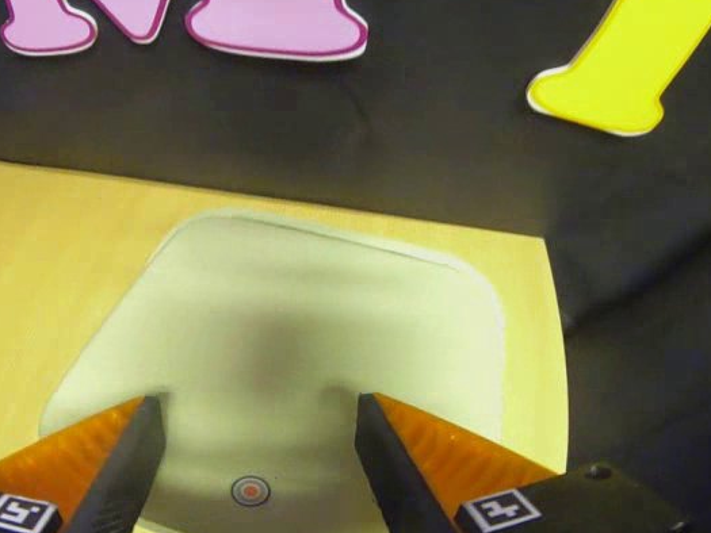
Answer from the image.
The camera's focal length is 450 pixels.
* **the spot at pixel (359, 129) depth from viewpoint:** 43 centimetres.
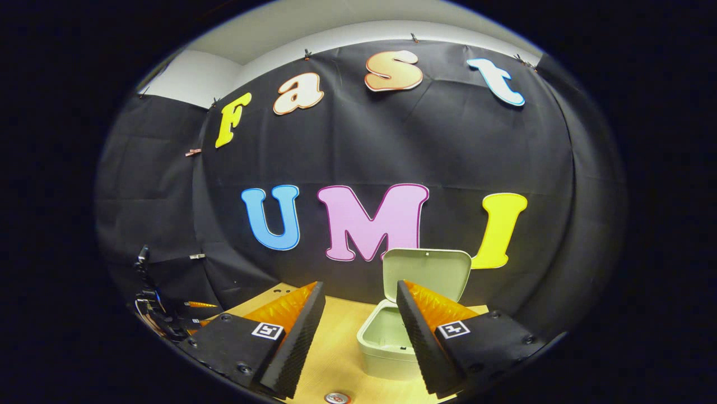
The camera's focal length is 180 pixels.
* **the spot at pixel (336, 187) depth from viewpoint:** 57 centimetres.
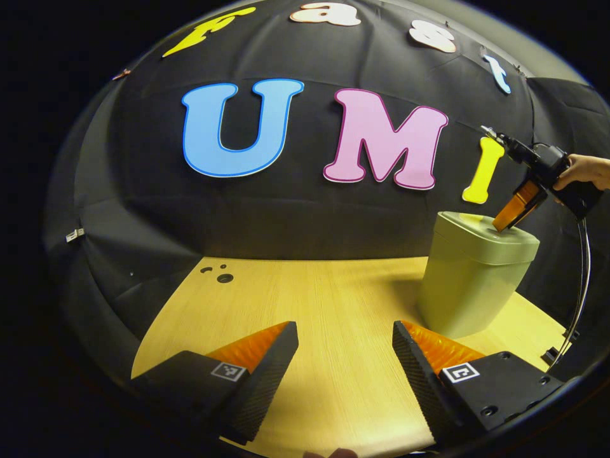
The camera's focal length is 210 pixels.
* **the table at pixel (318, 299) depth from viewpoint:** 48 centimetres.
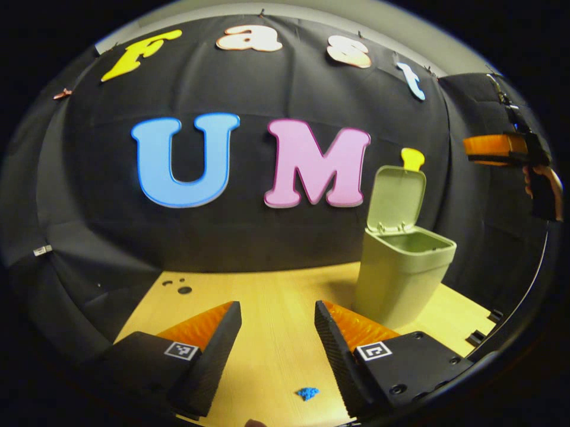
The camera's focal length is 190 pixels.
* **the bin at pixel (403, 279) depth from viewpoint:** 31 centimetres.
